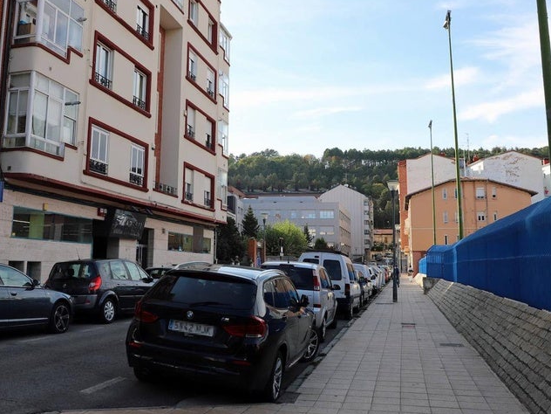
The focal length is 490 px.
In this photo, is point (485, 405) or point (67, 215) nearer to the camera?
point (485, 405)

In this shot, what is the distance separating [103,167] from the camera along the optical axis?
67.7ft

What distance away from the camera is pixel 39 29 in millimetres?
16890

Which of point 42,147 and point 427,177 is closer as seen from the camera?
point 42,147

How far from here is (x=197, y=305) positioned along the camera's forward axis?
5.75 metres

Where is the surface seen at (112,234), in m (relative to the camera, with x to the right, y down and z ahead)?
(-7.10, 1.19, 21.03)

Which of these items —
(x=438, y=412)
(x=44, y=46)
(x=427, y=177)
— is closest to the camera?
(x=438, y=412)

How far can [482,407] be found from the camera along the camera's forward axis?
19.1ft

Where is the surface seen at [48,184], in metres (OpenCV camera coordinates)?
(-8.02, -0.78, 17.13)

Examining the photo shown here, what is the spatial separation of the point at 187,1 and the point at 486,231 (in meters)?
23.9

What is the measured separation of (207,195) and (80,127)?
518 inches

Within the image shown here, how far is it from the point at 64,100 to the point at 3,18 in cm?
324

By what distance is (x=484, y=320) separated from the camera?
10212 millimetres

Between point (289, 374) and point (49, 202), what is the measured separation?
43.7 ft

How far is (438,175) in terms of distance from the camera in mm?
71617

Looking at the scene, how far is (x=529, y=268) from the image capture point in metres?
7.45

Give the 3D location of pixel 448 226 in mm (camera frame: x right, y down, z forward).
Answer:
(22347, 2544, 62800)

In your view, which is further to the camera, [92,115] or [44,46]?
[92,115]

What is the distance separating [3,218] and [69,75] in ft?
20.3

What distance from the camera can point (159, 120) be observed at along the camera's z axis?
2788 centimetres

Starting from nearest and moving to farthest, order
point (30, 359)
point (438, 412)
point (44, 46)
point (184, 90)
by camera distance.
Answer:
point (438, 412) → point (30, 359) → point (44, 46) → point (184, 90)

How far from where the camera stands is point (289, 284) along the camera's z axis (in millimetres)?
7649

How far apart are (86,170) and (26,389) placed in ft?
47.9
